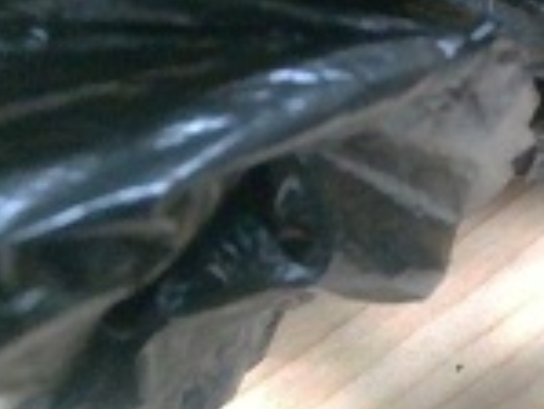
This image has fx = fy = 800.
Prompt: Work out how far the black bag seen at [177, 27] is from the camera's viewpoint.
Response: 2.1 inches

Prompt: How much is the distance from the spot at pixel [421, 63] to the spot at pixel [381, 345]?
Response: 4.6 inches

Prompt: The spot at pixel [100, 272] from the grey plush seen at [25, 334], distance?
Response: There isn't a grey plush in this view.

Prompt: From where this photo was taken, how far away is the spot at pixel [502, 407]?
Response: 6.0 inches

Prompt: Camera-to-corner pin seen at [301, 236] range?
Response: This photo doesn't show any corner pin.

